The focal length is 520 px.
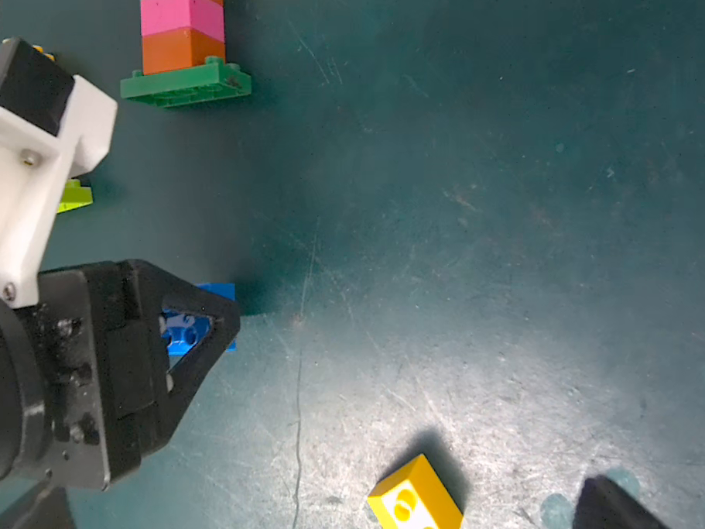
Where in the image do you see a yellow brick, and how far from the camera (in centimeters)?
[417,510], 23.8 centimeters

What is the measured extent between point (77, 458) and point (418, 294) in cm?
15.7

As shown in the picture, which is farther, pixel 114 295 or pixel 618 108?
pixel 618 108

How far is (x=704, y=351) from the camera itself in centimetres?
22.3

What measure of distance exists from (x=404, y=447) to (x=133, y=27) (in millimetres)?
273

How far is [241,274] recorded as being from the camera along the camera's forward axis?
29.0cm

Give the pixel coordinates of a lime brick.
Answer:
(77, 197)

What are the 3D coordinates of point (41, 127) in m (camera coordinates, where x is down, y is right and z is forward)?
(-0.046, -0.112, 0.175)

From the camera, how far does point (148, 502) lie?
325 millimetres

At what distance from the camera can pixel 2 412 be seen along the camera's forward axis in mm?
154

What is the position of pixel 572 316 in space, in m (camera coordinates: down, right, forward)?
(0.020, 0.094, 0.237)

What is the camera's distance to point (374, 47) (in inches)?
10.01

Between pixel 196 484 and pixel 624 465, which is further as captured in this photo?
pixel 196 484

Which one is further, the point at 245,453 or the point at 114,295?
the point at 245,453

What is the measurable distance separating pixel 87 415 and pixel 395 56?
0.644 ft

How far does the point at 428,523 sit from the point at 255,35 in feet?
0.79

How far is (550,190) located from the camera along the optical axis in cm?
23.5

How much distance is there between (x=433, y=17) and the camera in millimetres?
244

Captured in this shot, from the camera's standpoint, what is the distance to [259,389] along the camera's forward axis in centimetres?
29.2
